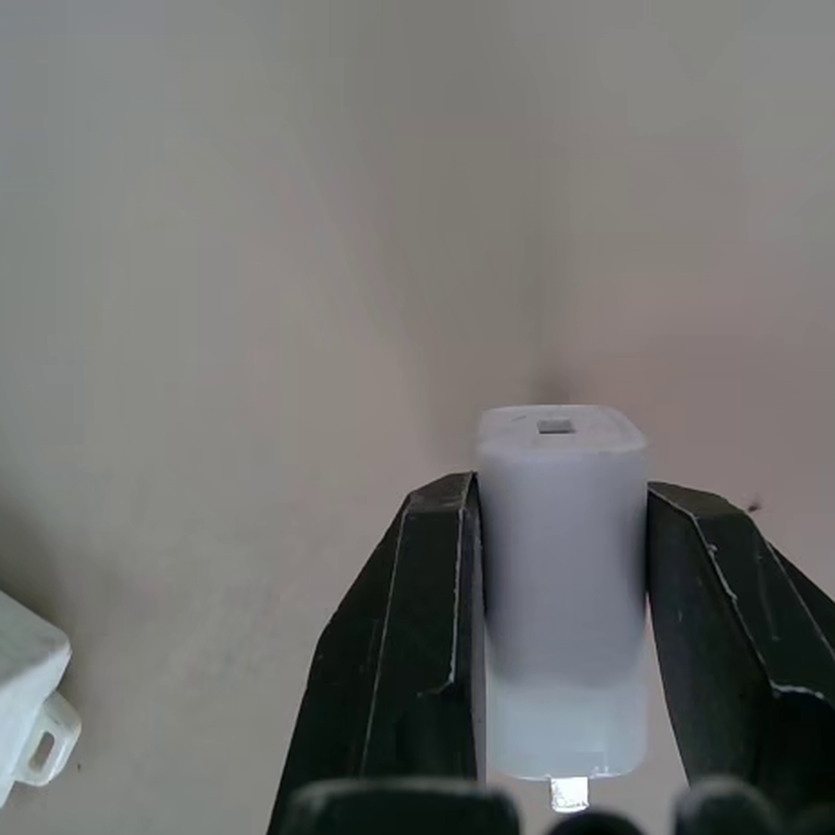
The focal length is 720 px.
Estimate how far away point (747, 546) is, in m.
0.074
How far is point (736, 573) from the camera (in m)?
0.070
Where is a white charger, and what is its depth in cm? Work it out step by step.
Position in the image: (561, 579)
Opposite edges: (562, 405), (562, 778)
Size in the image = 778 − 405 = 373 px
Physical size ≈ 5.1 cm
Distance from the camera = focal length × physical size ÷ size in the image = 720 × 5.1 ÷ 373 = 9.8 cm
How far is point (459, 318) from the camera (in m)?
0.143
